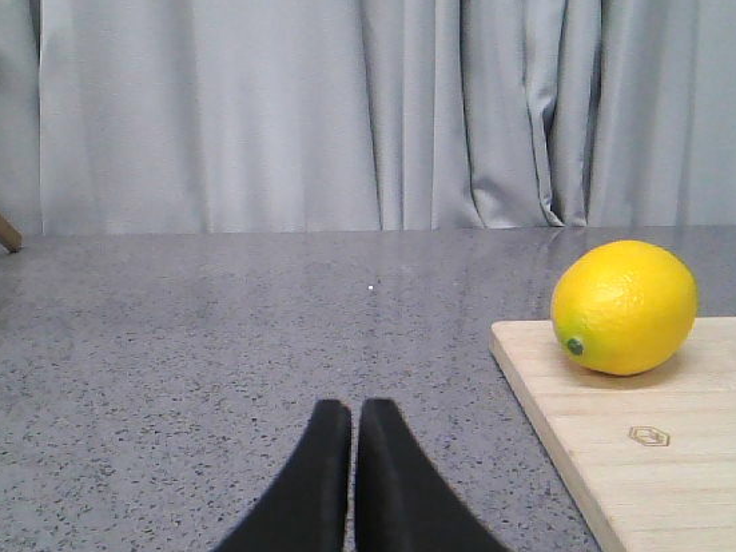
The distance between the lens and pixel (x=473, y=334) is 46 cm.
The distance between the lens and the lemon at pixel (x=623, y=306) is 33 cm.
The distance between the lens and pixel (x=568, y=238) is 70 cm.
